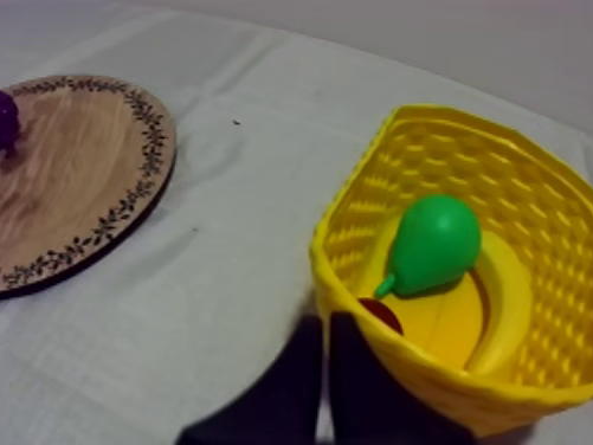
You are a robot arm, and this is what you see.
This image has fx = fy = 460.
the depth at the lattice yellow basket at pixel (550, 202)? Answer in a sentence.
It's roughly 32.2 cm from the lens.
the depth at the surface at (255, 27)? Answer in a sentence.
It's roughly 62.0 cm from the lens.
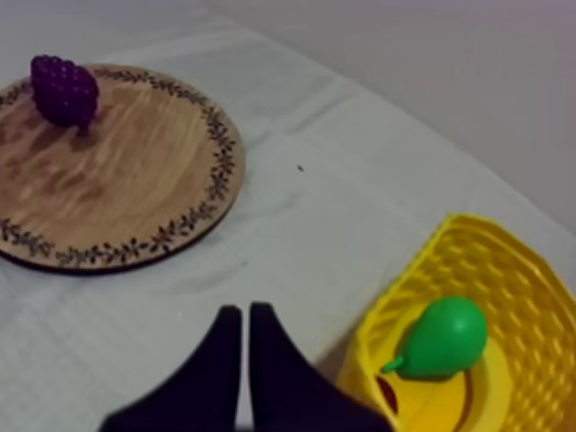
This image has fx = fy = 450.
the depth at the board at pixel (106, 184)? Answer in a sentence.
It's roughly 38.2 cm from the lens.
the depth at the green pear at pixel (446, 336)? Answer in a sentence.
It's roughly 31.8 cm from the lens.
